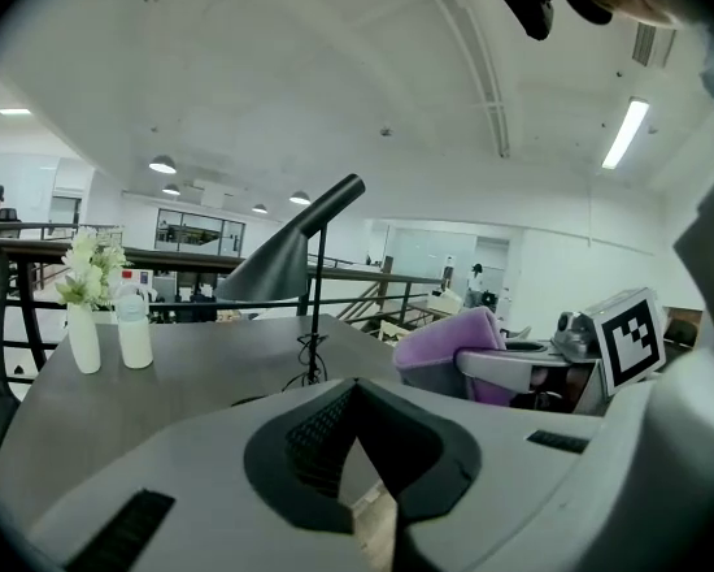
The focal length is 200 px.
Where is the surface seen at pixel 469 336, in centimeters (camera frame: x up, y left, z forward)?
(-5.1, -11.4, 18.1)

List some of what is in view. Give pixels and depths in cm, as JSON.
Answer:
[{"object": "lamp", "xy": [274, 272], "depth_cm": 26.7}]

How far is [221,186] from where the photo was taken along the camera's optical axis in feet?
14.48

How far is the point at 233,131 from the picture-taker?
2.69 metres

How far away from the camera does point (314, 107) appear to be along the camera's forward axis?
7.654 ft

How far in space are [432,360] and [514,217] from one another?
12.056 feet

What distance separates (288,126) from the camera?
2756 mm

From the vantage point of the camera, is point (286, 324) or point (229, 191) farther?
point (229, 191)

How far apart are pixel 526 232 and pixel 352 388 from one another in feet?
12.93

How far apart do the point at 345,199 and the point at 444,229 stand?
5048 mm

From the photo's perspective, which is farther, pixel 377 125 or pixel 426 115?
pixel 377 125

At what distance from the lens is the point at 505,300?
3625 millimetres

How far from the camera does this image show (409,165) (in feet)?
11.80

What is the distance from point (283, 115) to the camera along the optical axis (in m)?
2.46

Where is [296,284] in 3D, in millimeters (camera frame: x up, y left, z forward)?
(3, 89, 282)

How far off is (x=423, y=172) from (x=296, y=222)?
4074 millimetres

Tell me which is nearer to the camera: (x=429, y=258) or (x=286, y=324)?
(x=286, y=324)

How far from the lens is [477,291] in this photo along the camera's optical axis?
4.45m
